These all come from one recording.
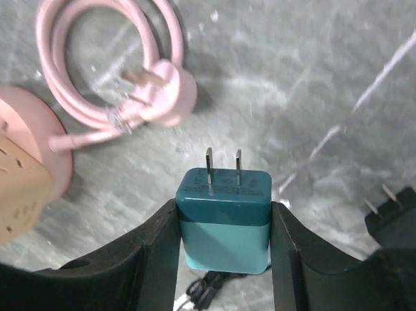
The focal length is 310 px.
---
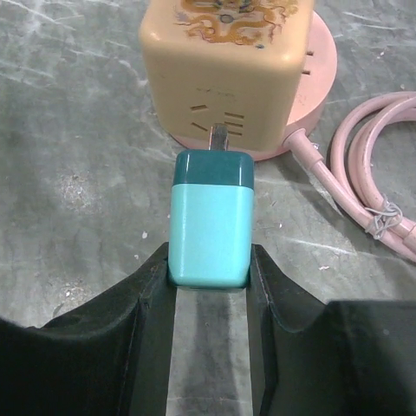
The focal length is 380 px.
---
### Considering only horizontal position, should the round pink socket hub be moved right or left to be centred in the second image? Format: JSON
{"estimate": "left"}

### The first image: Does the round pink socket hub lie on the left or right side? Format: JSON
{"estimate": "left"}

